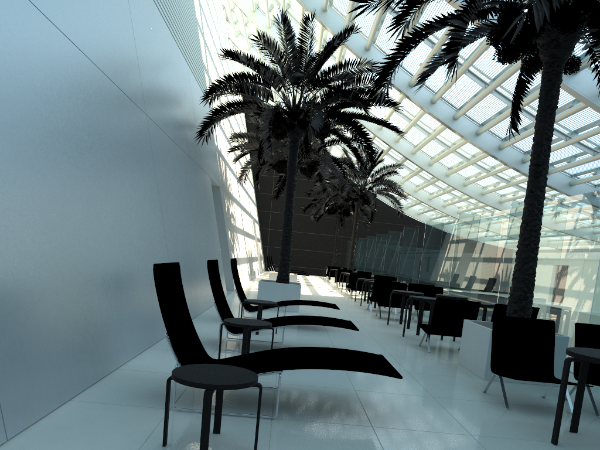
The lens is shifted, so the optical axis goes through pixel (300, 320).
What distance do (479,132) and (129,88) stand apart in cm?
1395

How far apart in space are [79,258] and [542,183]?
563 centimetres

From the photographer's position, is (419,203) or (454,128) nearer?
(454,128)

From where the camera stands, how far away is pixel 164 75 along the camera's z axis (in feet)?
31.0

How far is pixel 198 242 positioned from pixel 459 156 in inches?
561

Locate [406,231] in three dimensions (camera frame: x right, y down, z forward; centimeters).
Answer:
(362, -301, 1740)

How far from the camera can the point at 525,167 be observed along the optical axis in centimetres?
1800

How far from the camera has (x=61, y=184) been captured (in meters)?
4.43

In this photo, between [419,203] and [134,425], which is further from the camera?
[419,203]

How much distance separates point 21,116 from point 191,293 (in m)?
5.68

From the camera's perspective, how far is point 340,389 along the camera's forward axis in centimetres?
524

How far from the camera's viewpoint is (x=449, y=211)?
98.9ft

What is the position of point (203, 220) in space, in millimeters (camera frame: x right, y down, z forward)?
(-2242, -2313, 11811)

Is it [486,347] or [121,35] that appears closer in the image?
[486,347]

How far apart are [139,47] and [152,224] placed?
2.88m

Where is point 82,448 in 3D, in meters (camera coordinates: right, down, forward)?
(-1.36, 0.80, 3.19)

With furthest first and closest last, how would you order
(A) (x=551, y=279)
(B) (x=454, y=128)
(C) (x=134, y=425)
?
(B) (x=454, y=128)
(A) (x=551, y=279)
(C) (x=134, y=425)

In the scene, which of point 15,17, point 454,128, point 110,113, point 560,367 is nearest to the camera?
point 15,17

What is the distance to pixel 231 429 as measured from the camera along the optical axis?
12.4 ft

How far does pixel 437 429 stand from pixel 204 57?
1551 cm

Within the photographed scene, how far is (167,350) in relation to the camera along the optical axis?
6.34m

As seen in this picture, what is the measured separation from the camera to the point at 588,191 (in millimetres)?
18138

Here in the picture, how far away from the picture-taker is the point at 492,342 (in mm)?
5631
